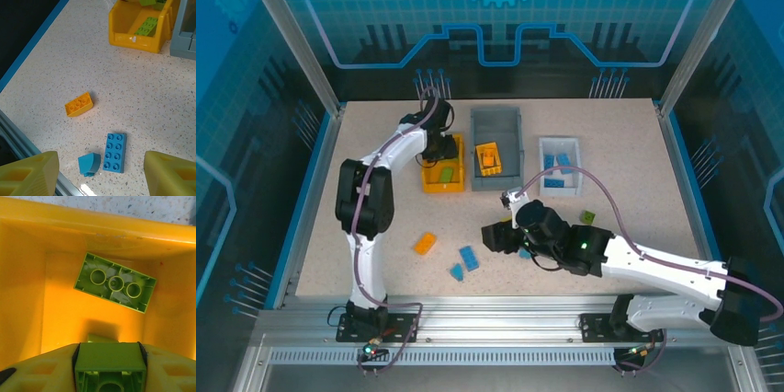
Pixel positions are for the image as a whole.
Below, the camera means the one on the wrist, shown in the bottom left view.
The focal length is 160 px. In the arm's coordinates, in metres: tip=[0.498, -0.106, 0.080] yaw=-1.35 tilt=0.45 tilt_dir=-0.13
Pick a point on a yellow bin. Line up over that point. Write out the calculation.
Yellow bin: pixel (18, 298)
Going straight down, the gripper lands at: (109, 352)
Gap right in the image ≈ -0.052 m
Gap up in the image ≈ 0.031 m
Image right, in the arm's axes = (cos(yaw), sin(yaw)) = (cos(-1.35), sin(-1.35)) = (0.219, -0.976)
Image up, in the arm's axes = (-sin(yaw), cos(yaw)) = (0.976, 0.219)
Move = gap right × image right + gap up × image up = -0.052 × (0.219, -0.976) + 0.031 × (0.976, 0.219) = (0.019, 0.058) m
New position = tip + move = (0.498, -0.106) + (0.019, 0.058) = (0.517, -0.048) m
Length of the move = √(0.019² + 0.058²) = 0.061 m
Lined up to begin with (within 0.02 m)? 0.061 ≥ 0.02, so no
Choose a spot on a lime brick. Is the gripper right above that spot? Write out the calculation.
Lime brick: pixel (109, 356)
Going straight down, the gripper lands at: (109, 352)
Gap right in the image ≈ -0.003 m
Gap up in the image ≈ 0.005 m (as if seen from straight overhead; perspective puts the point's pixel below the landing spot)
Image right, in the arm's axes = (cos(yaw), sin(yaw)) = (cos(-1.35), sin(-1.35)) = (0.219, -0.976)
Image up, in the arm's axes = (-sin(yaw), cos(yaw)) = (0.976, 0.219)
Move = gap right × image right + gap up × image up = -0.003 × (0.219, -0.976) + 0.005 × (0.976, 0.219) = (0.004, 0.004) m
New position = tip + move = (0.498, -0.106) + (0.004, 0.004) = (0.502, -0.102) m
Length of the move = √(0.004² + 0.004²) = 0.006 m
Lined up (within 0.02 m)? 0.006 < 0.02, so yes
